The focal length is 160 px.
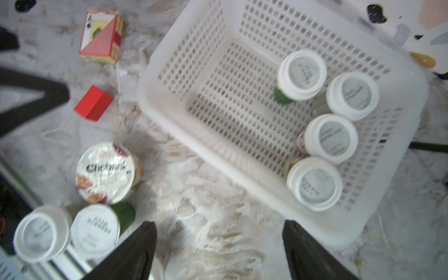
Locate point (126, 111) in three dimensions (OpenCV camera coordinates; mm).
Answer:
(-195, -55, 326)

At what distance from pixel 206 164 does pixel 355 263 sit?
324mm

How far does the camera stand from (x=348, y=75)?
23.5 centimetres

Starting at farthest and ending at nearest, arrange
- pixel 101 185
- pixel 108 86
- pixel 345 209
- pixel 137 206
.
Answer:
pixel 108 86 → pixel 137 206 → pixel 101 185 → pixel 345 209

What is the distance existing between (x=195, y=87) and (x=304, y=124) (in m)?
0.22

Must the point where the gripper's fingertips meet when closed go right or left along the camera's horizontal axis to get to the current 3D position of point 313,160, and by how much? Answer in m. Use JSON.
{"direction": "right", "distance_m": 0.132}

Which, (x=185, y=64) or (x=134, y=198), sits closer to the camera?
(x=185, y=64)

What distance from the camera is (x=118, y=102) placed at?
0.33 meters

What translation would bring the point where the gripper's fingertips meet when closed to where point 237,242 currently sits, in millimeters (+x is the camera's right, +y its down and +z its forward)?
(31, 130, 200)

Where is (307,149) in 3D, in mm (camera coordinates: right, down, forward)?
(131, 14, 236)

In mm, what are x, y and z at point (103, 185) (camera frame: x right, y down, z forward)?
(-192, 71, 257)

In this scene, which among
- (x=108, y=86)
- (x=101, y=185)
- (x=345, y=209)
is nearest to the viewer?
(x=345, y=209)

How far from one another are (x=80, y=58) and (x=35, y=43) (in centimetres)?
10.8

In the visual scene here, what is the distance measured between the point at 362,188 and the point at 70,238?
426mm

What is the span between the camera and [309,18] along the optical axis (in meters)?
0.24

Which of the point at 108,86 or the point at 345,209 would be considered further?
the point at 108,86

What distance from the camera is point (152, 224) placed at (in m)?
0.09

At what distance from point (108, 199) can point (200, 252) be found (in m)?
0.18

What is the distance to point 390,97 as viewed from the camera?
237 mm

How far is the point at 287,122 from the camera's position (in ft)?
1.02

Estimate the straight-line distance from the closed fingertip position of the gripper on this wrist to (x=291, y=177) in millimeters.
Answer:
167

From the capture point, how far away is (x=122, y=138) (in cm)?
31.9

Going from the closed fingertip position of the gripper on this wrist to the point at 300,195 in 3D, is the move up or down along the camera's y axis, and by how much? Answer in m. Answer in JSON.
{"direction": "down", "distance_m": 0.022}

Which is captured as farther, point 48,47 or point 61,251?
point 48,47

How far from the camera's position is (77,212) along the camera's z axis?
0.26 meters

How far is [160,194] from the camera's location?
1.004 feet

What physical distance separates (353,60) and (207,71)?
0.25m
